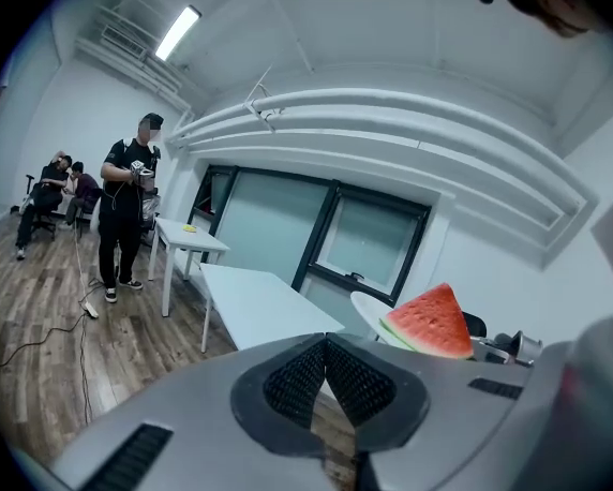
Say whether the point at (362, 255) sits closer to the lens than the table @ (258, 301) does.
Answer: No.
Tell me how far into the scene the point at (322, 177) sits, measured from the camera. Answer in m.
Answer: ~1.702 m.
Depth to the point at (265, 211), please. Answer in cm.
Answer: ~208.4 cm.
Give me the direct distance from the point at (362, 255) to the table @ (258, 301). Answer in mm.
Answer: ~1038 mm.
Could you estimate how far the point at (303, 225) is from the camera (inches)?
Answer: ~70.7 in.
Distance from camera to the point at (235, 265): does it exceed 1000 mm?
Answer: Yes.
